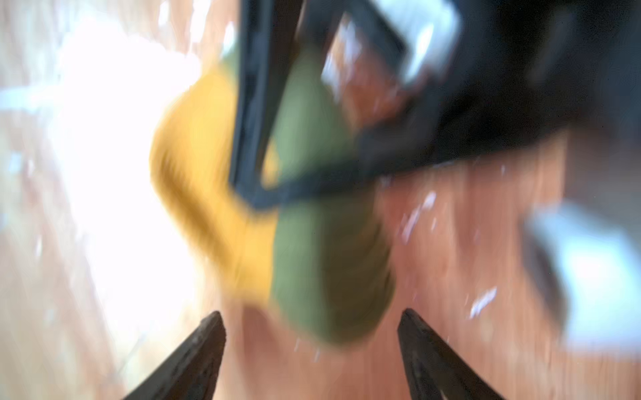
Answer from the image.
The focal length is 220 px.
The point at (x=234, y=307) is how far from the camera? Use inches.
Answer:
around 4.6 in
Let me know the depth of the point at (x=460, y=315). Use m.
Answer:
around 0.163 m
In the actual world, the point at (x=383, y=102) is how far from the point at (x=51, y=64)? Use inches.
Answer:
around 6.0 in
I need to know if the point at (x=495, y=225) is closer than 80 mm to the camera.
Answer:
nope
